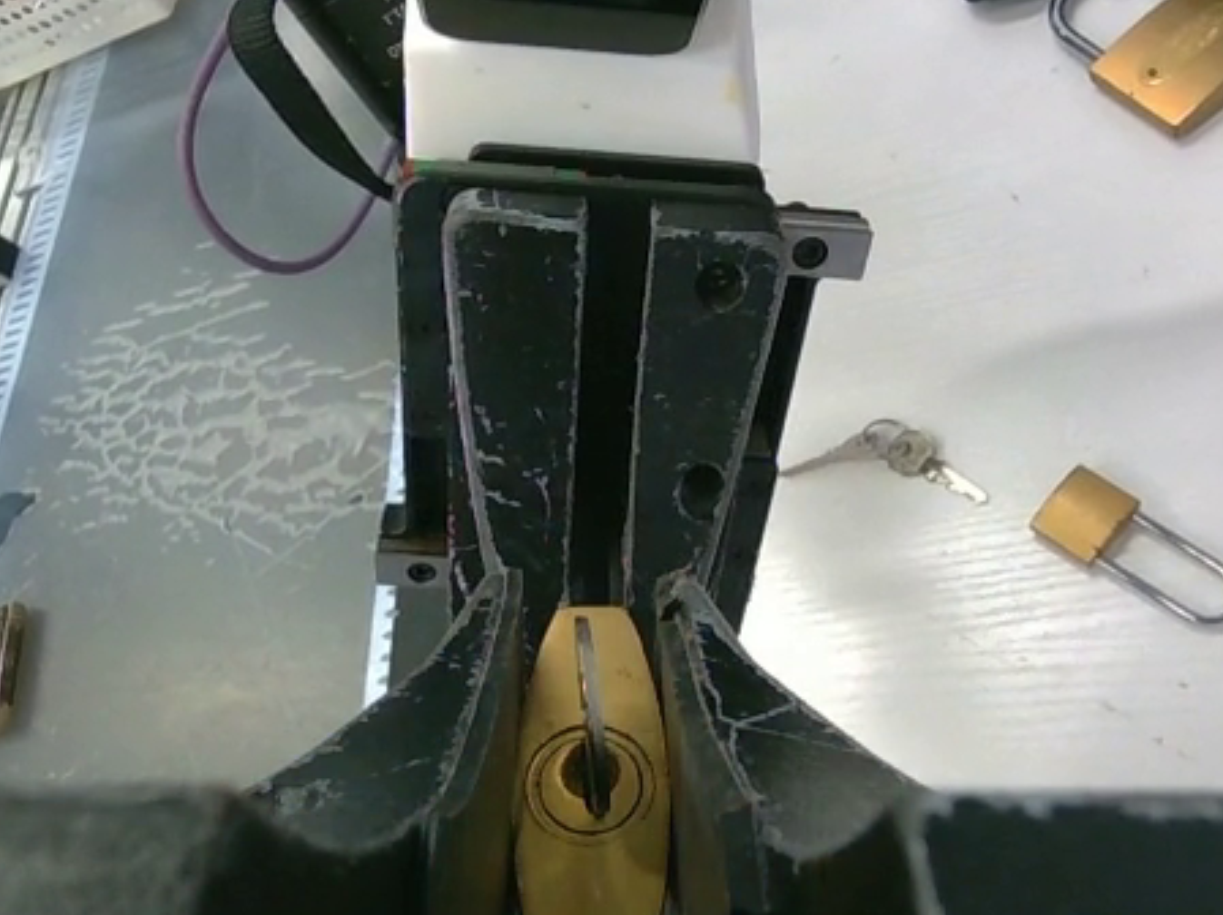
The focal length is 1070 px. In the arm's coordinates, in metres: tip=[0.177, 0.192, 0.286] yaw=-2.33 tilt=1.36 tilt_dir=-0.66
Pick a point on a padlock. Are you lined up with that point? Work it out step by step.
Padlock: at (1199, 50)
Spot straight below the gripper: (927, 828)
Offset right in the image ~ 0.151 m
Offset up in the image ~ 0.293 m
Image right, in the arm's axes = (cos(yaw), sin(yaw)) = (cos(-2.33), sin(-2.33)) = (-0.688, -0.725)
Image up, in the arm's axes = (-sin(yaw), cos(yaw)) = (0.725, -0.688)
Move = offset right * image right + offset up * image up = 0.151 * (-0.688, -0.725) + 0.293 * (0.725, -0.688) = (0.109, -0.311) m
Target = tip + move = (0.177, 0.192) + (0.109, -0.311) = (0.286, -0.119) m
Distance to move = sqrt(0.109**2 + (-0.311)**2) = 0.330 m
Lined up (within 0.02 m)? 0.330 >= 0.02, so no
